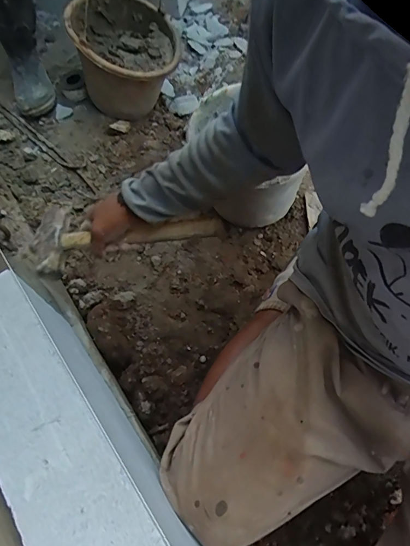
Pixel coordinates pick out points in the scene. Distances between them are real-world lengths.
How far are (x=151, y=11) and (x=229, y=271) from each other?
739 millimetres

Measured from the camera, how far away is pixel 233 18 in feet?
4.199

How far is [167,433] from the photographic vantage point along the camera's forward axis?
0.717 metres

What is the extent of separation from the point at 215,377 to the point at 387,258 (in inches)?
11.26

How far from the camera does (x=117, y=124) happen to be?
1066mm

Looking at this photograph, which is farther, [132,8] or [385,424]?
[132,8]

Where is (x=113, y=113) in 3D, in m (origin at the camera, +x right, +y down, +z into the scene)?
(-0.255, -0.446, 1.107)

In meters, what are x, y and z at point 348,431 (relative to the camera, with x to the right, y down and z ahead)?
(0.153, 0.170, 0.407)

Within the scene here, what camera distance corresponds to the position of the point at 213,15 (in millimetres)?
1288

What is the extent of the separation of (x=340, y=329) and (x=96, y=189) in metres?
0.725

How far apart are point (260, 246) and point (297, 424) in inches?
19.47

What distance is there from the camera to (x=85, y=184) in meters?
0.966

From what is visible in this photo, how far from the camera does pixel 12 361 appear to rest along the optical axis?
41.6cm

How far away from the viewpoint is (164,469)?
46.7 cm

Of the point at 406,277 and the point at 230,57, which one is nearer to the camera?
the point at 406,277

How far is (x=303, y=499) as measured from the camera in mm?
433

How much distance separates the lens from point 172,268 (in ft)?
2.761

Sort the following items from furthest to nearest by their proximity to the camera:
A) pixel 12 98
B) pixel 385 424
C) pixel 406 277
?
pixel 12 98 → pixel 385 424 → pixel 406 277

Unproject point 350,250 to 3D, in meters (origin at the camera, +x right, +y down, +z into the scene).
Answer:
(0.129, -0.020, 0.341)

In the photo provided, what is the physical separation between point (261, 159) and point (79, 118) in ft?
2.681

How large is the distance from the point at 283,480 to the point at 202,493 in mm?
89

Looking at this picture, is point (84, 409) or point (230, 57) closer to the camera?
point (84, 409)

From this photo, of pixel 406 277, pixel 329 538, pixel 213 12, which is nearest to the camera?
pixel 406 277
